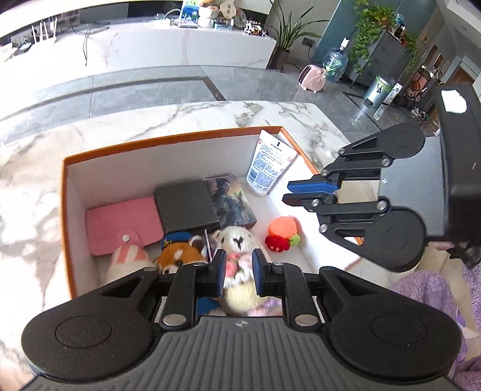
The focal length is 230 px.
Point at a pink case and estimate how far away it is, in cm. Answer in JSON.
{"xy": [136, 219], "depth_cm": 27.3}
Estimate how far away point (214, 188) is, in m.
0.330
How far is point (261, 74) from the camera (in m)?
1.676
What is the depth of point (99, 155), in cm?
20.4
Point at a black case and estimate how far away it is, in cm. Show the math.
Pixel: (184, 205)
Opposite edges: (159, 216), (211, 203)
Size in the image = sqrt((211 - 159)**2 + (216 - 203)**2) = 54 px
Real size ~ 7.1 cm
Distance from the camera = focal length * real size / size in the image = 230 * 7.1 / 54 = 30.2 cm
